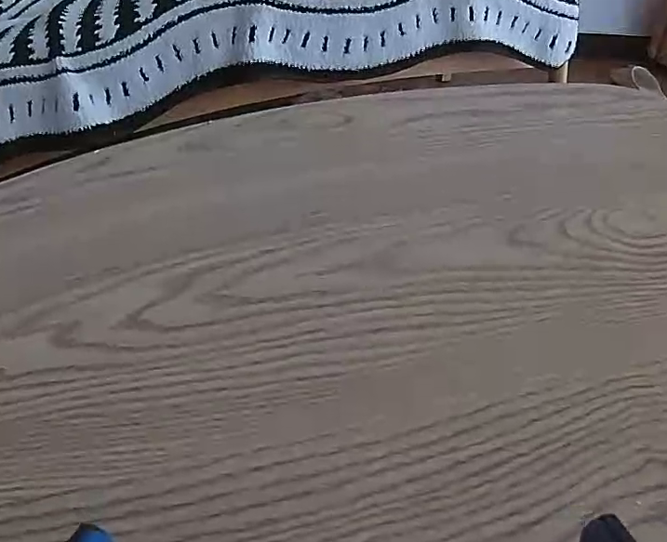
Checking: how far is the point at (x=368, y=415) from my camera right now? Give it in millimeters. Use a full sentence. From where the picture was taken, the point at (x=368, y=415) is about 194 mm away.
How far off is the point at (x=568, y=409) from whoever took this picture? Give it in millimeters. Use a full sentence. From the lens, the point at (x=568, y=409) is about 187 mm away.
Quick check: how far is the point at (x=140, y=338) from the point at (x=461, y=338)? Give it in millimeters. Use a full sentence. Between the point at (x=140, y=338) and the point at (x=461, y=338), the distance is 134 mm.
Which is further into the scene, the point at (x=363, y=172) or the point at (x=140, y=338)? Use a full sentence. Of the point at (x=363, y=172) and the point at (x=140, y=338), the more distant from the viewpoint is the point at (x=363, y=172).
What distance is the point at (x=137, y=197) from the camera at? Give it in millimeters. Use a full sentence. The image puts the point at (x=137, y=197) at a depth of 333 mm.
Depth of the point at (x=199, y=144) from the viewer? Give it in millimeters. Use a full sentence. Looking through the camera, the point at (x=199, y=144) is about 381 mm away.
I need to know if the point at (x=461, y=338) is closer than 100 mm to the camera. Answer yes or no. No.
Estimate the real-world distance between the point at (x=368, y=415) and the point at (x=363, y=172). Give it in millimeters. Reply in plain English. Straight-line distance, the point at (x=368, y=415) to the point at (x=363, y=172): 172 mm.
